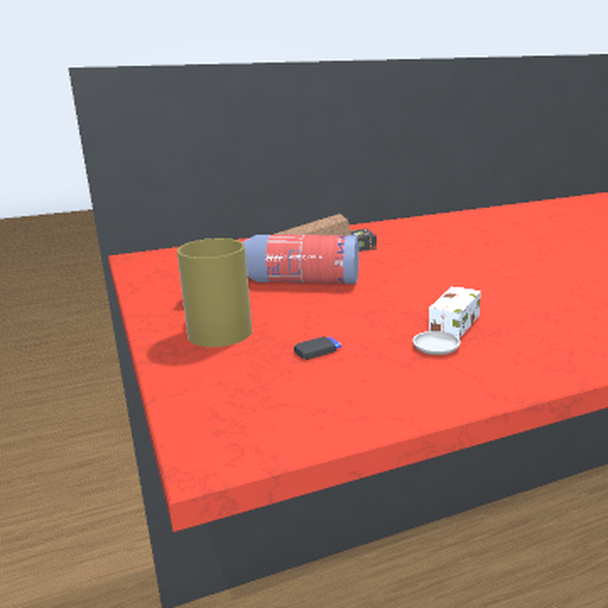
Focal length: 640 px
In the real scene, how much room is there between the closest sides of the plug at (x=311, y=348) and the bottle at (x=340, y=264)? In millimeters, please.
167 mm
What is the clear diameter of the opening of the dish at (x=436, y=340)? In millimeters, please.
48 mm
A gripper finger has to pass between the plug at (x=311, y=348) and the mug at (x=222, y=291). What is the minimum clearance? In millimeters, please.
70 mm
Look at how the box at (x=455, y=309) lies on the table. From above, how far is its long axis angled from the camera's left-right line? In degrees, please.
58°
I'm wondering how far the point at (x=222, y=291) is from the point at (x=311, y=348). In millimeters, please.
117 mm
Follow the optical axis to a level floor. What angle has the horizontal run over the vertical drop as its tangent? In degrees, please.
68°
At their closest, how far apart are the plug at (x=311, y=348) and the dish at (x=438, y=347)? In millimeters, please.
80 mm
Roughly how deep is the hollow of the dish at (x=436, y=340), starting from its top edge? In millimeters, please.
6 mm
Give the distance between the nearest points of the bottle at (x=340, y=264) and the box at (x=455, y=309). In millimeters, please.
143 mm
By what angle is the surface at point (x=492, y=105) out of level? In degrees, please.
90°
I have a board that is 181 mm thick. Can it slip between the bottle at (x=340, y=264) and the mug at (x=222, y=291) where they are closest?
No
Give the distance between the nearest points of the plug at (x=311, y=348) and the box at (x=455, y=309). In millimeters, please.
110 mm
